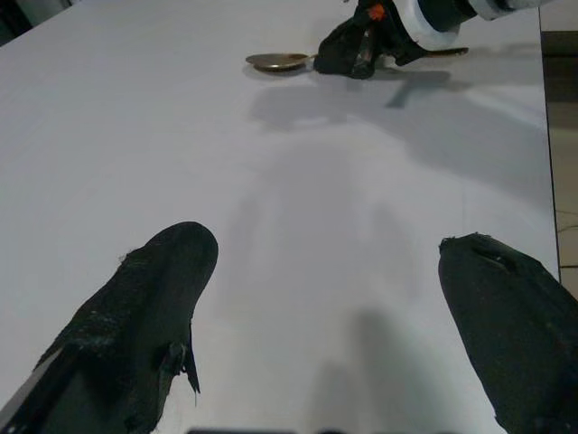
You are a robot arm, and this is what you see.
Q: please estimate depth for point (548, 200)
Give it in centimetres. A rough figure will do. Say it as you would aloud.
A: twenty-one centimetres
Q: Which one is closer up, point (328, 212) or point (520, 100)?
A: point (328, 212)
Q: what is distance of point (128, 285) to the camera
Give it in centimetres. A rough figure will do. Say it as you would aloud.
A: seven centimetres
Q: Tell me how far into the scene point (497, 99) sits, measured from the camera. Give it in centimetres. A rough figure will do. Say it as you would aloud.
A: twenty-eight centimetres
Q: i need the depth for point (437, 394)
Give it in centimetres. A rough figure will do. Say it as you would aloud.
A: fifteen centimetres
